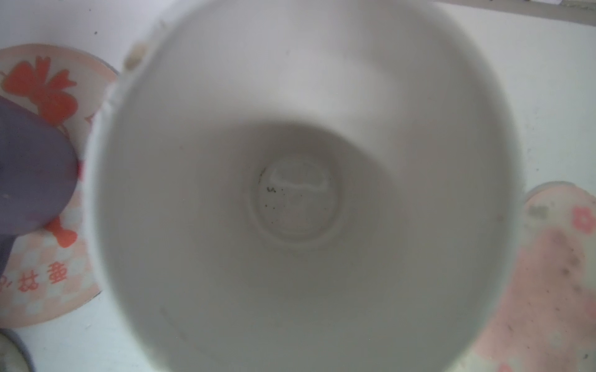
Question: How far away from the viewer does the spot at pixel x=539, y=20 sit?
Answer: 16.4 cm

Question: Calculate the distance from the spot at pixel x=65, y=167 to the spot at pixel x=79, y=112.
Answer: 4.1 cm

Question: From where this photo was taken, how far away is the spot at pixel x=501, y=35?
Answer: 16.1 cm

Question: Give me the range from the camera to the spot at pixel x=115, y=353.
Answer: 13.4 cm

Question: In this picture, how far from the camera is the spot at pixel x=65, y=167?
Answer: 13.0 cm

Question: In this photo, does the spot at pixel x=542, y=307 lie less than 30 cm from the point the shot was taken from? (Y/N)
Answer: Y

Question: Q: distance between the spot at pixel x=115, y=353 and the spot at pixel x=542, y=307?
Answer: 28.1 cm

